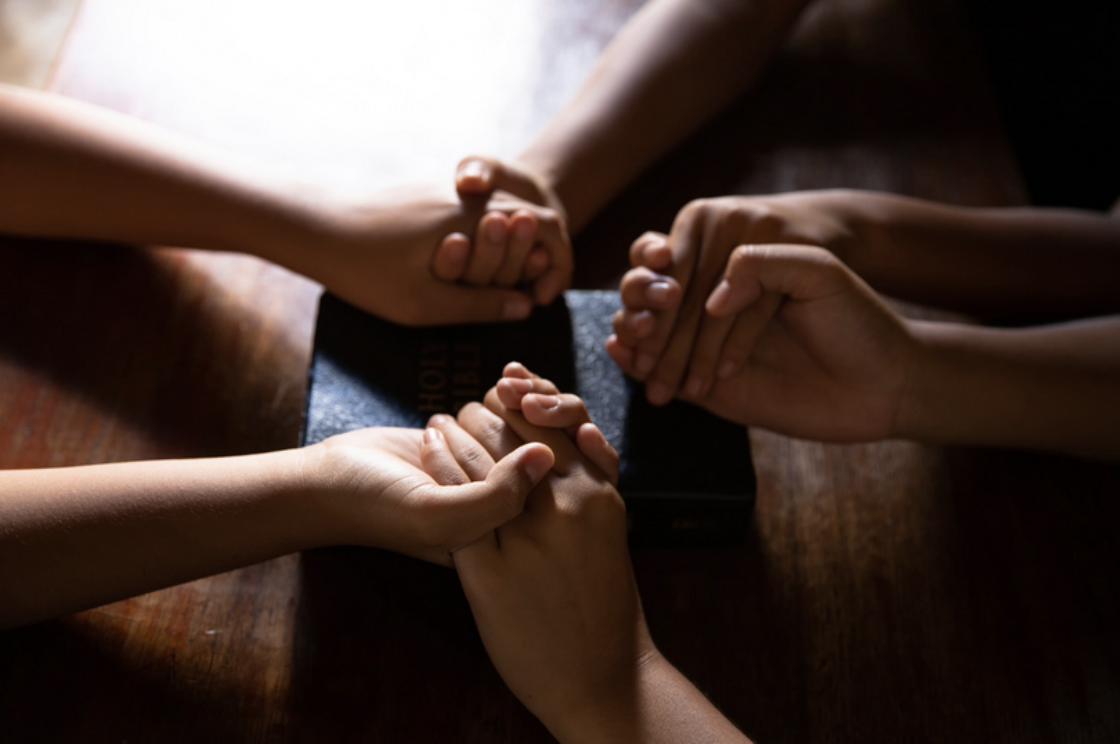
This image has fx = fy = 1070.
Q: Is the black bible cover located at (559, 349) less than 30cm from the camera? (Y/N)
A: N
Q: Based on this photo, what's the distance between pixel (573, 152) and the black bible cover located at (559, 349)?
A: 12.8cm
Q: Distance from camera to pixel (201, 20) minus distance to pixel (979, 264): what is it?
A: 9.6cm
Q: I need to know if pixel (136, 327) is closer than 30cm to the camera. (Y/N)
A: N
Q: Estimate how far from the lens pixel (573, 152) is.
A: 56.9cm
